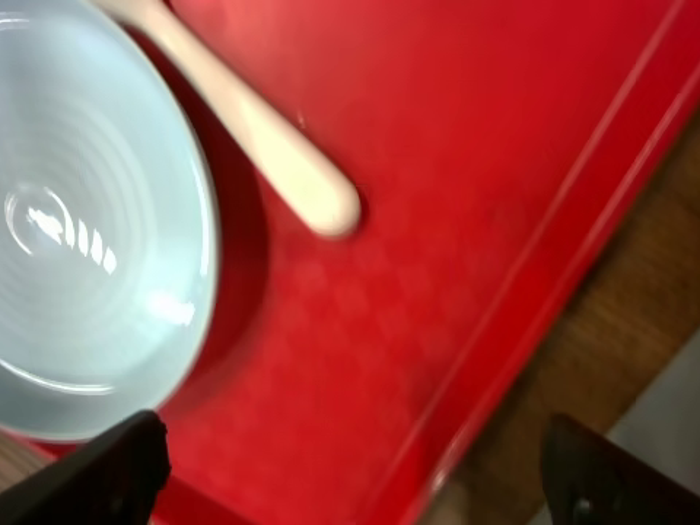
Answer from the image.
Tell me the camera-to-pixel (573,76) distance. 14.8 centimeters.
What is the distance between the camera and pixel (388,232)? 17.3 centimeters.
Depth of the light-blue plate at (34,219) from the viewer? 20.3 centimeters.
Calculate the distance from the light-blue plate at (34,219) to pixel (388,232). 15.4 centimeters.
